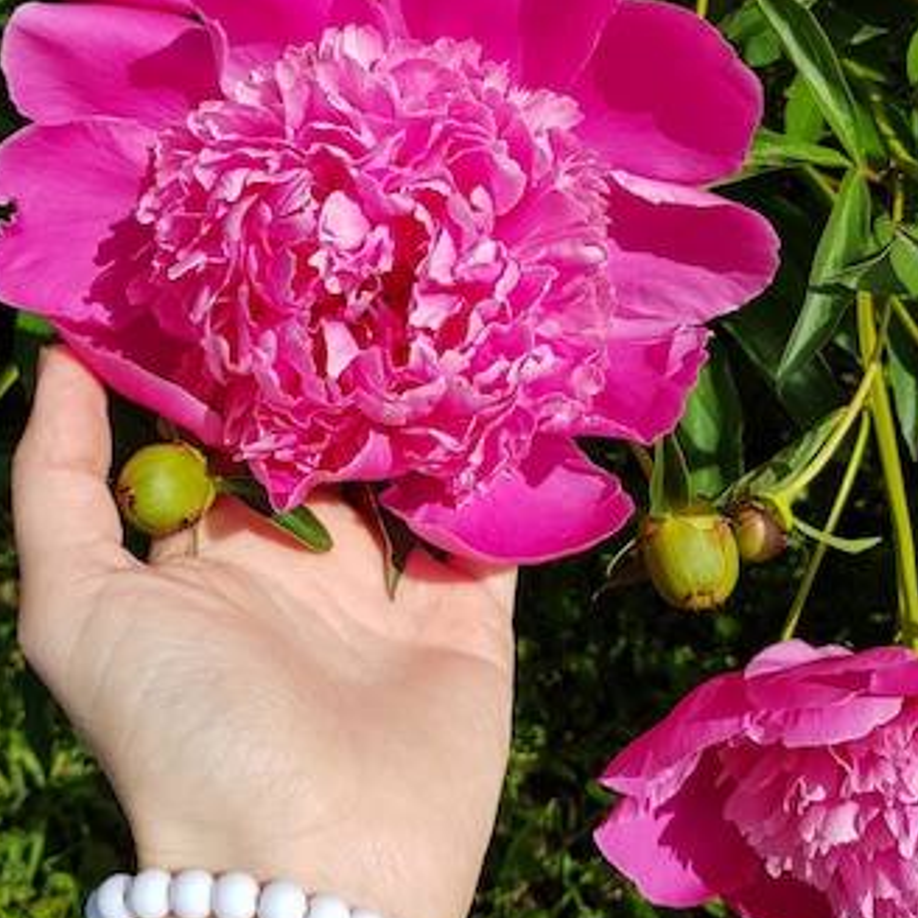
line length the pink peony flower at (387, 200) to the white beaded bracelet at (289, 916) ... 5.4 in.
